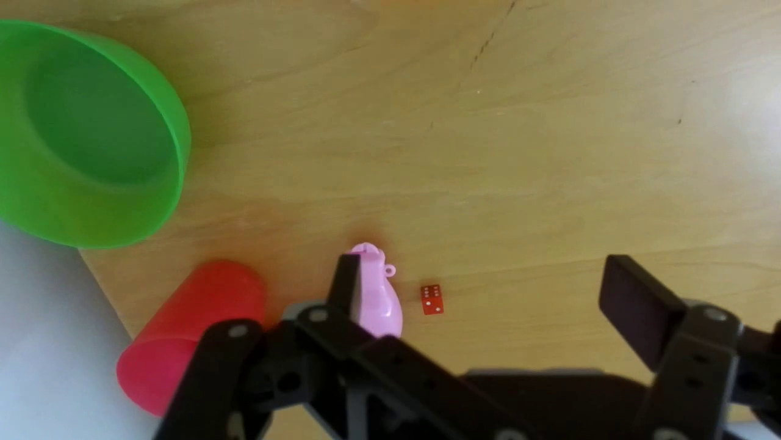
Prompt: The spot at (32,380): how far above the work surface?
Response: around 0.039 meters

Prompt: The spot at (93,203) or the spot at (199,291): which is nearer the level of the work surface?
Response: the spot at (93,203)

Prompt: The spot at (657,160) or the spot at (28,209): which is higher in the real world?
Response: the spot at (28,209)

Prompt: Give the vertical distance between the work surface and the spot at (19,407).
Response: around 0.055 meters

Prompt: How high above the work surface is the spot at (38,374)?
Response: around 0.033 meters

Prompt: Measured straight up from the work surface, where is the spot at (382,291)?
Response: around 0.029 meters

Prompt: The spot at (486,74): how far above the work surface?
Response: around 0.000 meters

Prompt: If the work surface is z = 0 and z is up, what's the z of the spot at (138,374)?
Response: around 0.088 meters

